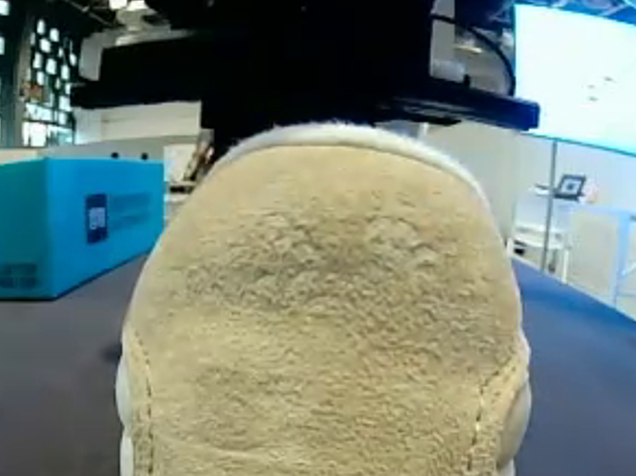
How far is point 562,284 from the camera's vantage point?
0.615 metres

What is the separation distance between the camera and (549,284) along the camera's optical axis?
1.996 feet

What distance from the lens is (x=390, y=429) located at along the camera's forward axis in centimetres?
6.1

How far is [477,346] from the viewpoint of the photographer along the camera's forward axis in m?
0.067

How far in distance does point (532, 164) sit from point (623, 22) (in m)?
3.017

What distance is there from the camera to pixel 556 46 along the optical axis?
1754 millimetres

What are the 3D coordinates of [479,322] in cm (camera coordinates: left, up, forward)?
(-2.5, -1.2, 6.7)

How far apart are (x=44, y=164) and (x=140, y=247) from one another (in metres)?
0.273

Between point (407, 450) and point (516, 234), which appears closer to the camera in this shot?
point (407, 450)

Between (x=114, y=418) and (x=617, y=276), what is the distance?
141.76 inches

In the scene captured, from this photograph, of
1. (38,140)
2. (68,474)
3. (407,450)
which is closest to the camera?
(407,450)

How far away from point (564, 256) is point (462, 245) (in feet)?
13.191

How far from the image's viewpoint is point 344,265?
0.067 metres

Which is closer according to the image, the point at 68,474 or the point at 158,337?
the point at 158,337

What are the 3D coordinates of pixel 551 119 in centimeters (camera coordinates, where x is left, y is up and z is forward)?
(-99.3, 56.8, 179.2)

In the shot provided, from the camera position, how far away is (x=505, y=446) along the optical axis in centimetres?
6.5

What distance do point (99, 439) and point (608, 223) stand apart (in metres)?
3.864

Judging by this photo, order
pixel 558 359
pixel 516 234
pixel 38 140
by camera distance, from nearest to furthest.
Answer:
1. pixel 558 359
2. pixel 516 234
3. pixel 38 140

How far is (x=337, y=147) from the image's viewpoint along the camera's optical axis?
0.070m

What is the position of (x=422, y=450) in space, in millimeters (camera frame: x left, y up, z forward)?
(-16, -30, 61)

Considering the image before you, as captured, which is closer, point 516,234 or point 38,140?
point 516,234

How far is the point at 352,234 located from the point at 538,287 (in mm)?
594

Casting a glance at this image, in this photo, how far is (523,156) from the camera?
15.086 ft
